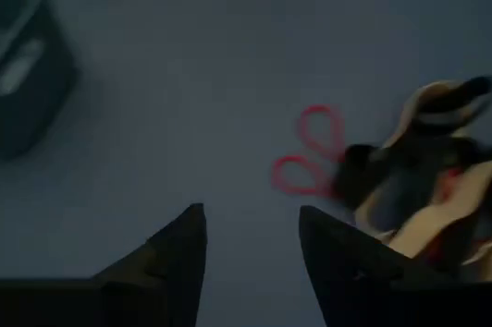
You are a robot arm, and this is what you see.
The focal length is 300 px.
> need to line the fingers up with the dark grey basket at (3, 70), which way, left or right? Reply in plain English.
To line up with the dark grey basket, the gripper must shift left.
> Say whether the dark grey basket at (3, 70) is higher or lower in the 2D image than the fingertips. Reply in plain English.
In the 2D image, the dark grey basket at (3, 70) appears higher than the fingertips.
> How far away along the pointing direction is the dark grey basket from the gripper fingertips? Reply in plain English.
Only counting the approach direction, the dark grey basket is forward of the fingertip plane by 10 cm.
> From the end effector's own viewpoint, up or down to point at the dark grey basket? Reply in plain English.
As shown by the wrist cam, the gripper reaches the dark grey basket in aim by moving up.
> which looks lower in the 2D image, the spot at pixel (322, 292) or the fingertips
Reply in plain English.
The spot at pixel (322, 292) is lower in the 2D image.
